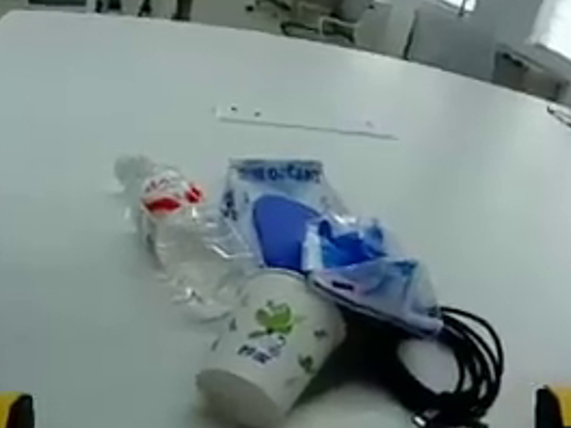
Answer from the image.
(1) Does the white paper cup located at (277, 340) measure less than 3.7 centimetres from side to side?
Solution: No.
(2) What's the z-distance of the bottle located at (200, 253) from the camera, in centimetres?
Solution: ~31.3 centimetres.
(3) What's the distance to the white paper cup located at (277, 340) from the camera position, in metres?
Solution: ~0.243 metres.
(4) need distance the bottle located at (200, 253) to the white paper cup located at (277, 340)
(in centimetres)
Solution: ~9.8 centimetres.
